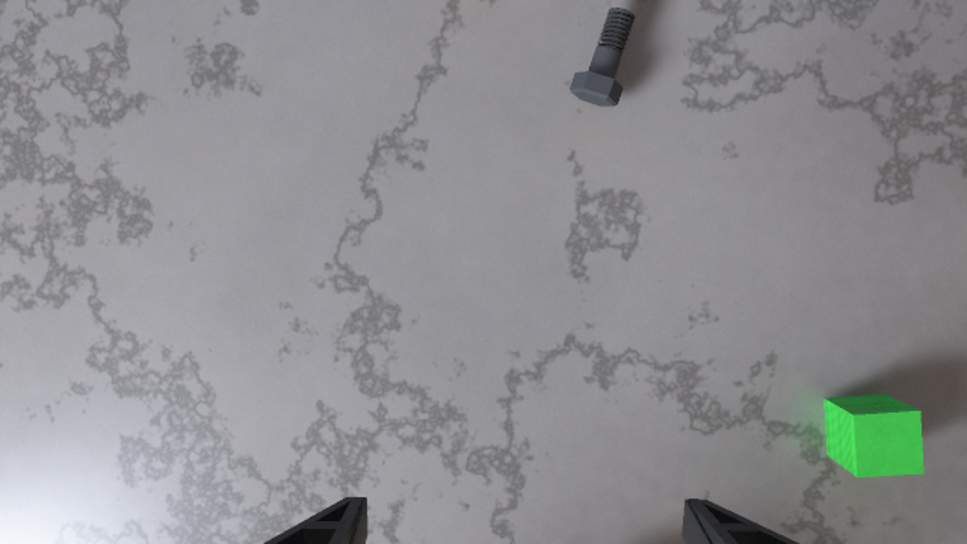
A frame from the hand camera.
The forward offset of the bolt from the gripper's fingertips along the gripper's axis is 10.4 cm.
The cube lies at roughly 21.2 cm from the camera.
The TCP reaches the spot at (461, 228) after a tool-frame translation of 1.7 cm left, 4.7 cm up and 11.2 cm forward.
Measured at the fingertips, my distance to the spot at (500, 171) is 13.3 cm.
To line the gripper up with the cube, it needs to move 12.2 cm right.
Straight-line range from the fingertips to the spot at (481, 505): 11.2 cm.
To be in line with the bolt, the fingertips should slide 3.3 cm right.
